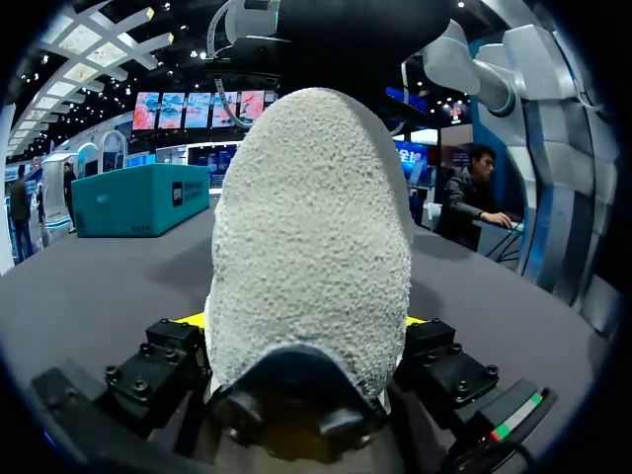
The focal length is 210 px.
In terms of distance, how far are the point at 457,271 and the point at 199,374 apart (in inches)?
12.24

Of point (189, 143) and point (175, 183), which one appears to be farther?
point (189, 143)

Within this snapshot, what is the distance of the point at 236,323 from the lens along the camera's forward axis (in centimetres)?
5.1

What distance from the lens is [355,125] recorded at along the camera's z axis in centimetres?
5.5

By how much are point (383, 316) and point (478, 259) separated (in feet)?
1.211

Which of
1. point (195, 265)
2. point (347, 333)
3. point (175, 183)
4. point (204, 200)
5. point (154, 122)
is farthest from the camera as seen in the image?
point (154, 122)

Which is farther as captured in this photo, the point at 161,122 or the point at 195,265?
the point at 161,122

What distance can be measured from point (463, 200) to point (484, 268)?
3.712 ft

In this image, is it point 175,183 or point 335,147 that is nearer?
point 335,147

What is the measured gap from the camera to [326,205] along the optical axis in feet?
0.171

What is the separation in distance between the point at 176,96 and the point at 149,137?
4.216ft

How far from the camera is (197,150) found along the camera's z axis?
4.356 meters

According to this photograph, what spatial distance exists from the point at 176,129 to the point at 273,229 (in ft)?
19.262

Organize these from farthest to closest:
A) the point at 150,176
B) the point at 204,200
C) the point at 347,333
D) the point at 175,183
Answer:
the point at 204,200 → the point at 175,183 → the point at 150,176 → the point at 347,333

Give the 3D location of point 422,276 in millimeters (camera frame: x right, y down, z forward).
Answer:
(139, 50, 228)

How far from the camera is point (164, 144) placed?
4038 mm

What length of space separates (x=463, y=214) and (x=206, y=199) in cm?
131.4

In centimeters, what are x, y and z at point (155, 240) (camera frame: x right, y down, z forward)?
(-28.1, 0.7, 30.7)

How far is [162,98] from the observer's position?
11.593 ft

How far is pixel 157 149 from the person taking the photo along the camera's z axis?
4.009 metres

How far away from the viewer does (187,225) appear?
41.3 centimetres

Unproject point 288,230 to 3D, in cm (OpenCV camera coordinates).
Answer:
(-0.5, -0.1, 5.2)

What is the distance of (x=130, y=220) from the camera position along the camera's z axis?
0.298m
